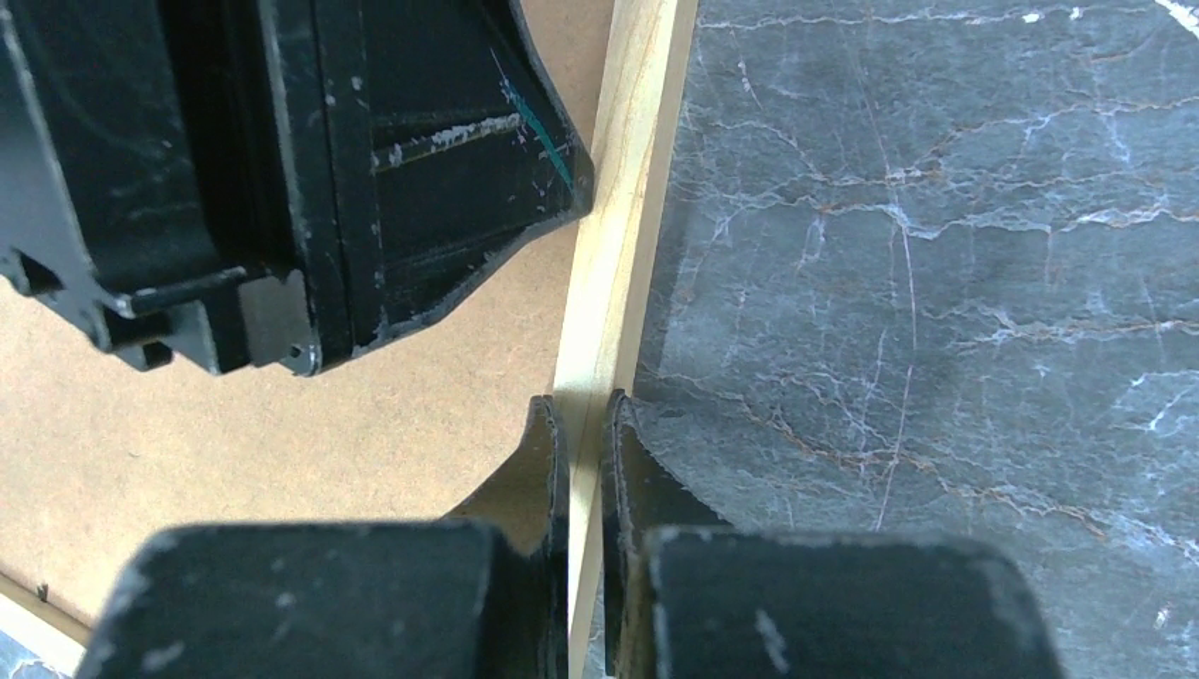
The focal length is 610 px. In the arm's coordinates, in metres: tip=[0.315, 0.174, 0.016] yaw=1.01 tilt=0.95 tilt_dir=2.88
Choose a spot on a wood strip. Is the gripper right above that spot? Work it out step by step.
Wood strip: at (610, 343)
Spot straight below the gripper: (605, 406)
Gap right in the picture ≈ 0.006 m
Gap up in the picture ≈ 0.017 m
Picture right, in the arm's axes = (cos(yaw), sin(yaw)) = (cos(1.01), sin(1.01)) = (0.532, 0.847)
Picture up, in the arm's axes = (-sin(yaw), cos(yaw)) = (-0.847, 0.532)
Move = gap right * picture right + gap up * picture up = 0.006 * (0.532, 0.847) + 0.017 * (-0.847, 0.532) = (-0.011, 0.014) m
New position = tip + move = (0.315, 0.174) + (-0.011, 0.014) = (0.304, 0.188) m
Length of the move = sqrt((-0.011)^2 + 0.014^2) = 0.018 m
Lined up (within 0.02 m)? 0.018 < 0.02, so yes
